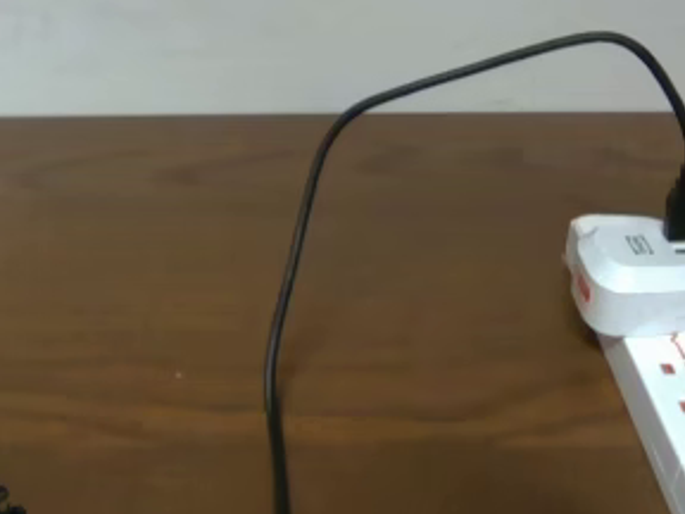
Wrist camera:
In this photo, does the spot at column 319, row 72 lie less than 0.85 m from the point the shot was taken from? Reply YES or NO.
YES
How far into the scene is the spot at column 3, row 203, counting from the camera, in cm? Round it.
50 cm
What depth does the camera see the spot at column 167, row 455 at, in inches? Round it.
12 in
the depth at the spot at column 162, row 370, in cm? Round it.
36 cm
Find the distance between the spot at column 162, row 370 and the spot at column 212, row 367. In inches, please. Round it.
1 in
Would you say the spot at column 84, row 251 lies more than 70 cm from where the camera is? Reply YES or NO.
NO
